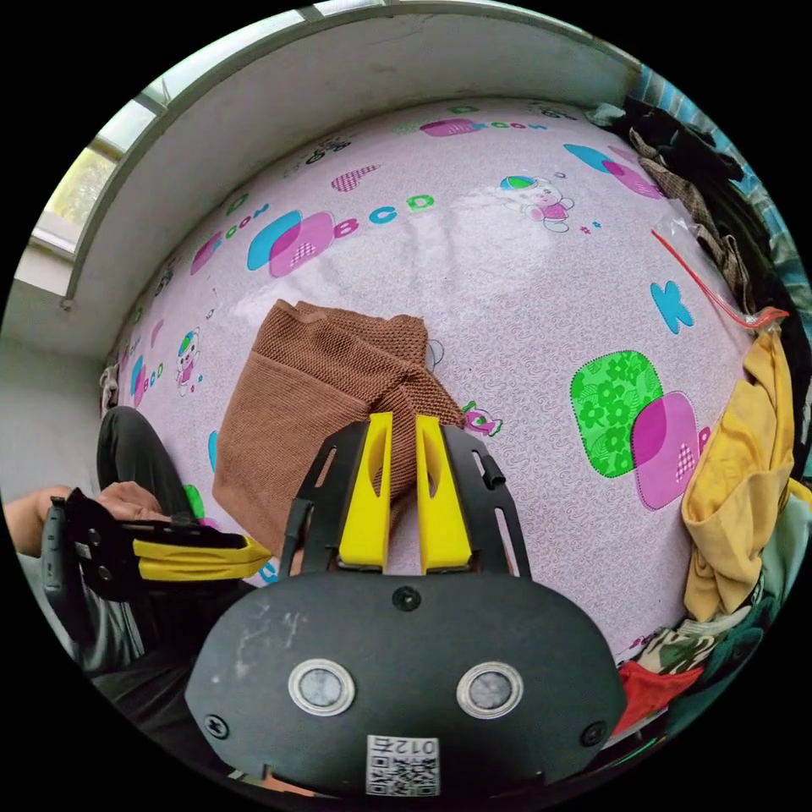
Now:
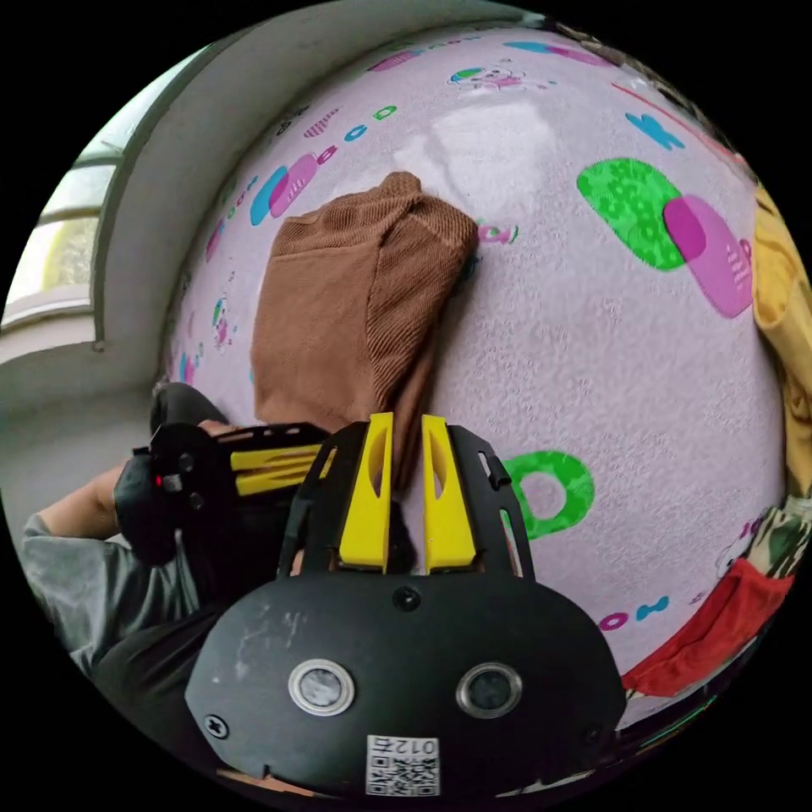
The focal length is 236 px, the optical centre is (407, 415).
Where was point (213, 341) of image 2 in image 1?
[175, 373]
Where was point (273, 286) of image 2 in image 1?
[250, 385]
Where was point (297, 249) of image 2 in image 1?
[281, 357]
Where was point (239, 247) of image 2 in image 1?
[225, 285]
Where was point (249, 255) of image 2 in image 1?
[232, 303]
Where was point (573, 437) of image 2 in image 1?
hidden
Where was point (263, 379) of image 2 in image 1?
[226, 471]
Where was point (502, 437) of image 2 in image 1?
hidden
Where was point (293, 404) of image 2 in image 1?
[254, 508]
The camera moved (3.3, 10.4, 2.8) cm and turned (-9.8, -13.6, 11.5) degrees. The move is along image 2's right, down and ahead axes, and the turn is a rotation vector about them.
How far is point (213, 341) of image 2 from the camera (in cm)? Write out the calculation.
Match in image 1: (175, 373)
Lens distortion: too large to triangulate
Depth by eye ≈ 42.6 cm
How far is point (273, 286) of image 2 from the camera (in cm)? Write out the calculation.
Match in image 1: (250, 385)
Lens distortion: too large to triangulate
Depth by eye ≈ 22.3 cm
